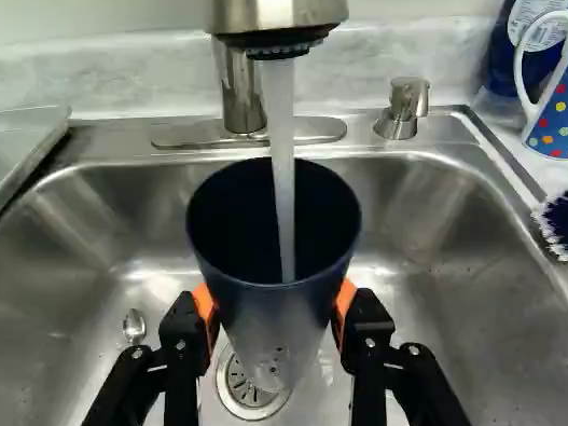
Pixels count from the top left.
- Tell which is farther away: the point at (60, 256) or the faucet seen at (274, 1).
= point at (60, 256)
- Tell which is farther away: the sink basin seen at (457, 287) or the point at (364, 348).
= sink basin seen at (457, 287)
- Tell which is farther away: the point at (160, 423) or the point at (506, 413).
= point at (160, 423)
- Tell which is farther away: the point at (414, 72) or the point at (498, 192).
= point at (414, 72)
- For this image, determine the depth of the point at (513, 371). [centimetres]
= 23.5
